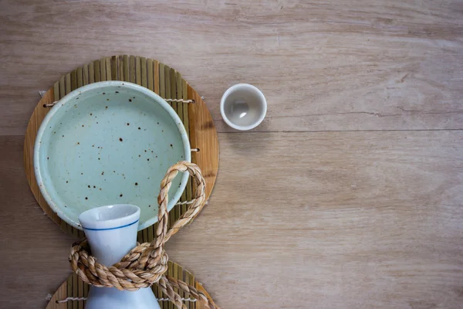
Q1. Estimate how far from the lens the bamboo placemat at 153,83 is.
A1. about 49.0cm

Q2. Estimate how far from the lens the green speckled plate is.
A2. about 48.0cm

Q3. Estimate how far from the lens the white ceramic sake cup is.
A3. about 51.0cm

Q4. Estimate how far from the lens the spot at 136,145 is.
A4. about 48.2cm

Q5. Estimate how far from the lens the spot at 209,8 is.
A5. about 50.7cm

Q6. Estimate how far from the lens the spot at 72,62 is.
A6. about 49.7cm

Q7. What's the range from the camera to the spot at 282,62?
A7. about 51.2cm

